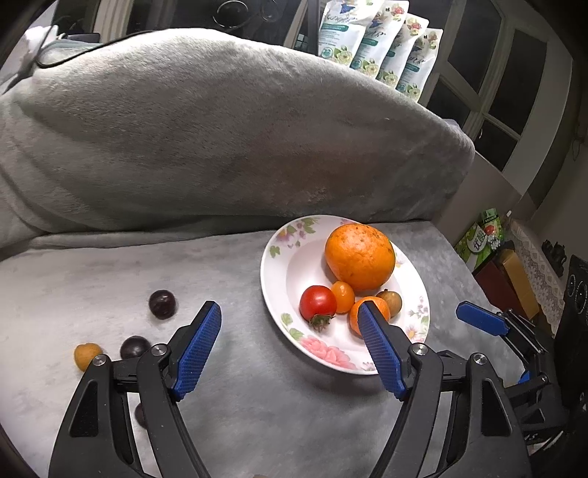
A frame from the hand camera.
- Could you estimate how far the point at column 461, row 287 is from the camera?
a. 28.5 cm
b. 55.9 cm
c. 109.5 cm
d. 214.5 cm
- a. 28.5 cm
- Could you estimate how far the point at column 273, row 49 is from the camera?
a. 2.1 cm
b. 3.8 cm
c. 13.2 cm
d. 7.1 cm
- c. 13.2 cm
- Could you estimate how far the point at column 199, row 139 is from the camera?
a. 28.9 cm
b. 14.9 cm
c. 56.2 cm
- b. 14.9 cm
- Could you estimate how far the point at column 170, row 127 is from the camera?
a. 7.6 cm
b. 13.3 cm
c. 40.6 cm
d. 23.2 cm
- b. 13.3 cm
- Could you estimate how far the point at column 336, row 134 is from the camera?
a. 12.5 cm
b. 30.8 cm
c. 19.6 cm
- c. 19.6 cm
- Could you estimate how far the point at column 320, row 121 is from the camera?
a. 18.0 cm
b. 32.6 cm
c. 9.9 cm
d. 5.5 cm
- a. 18.0 cm
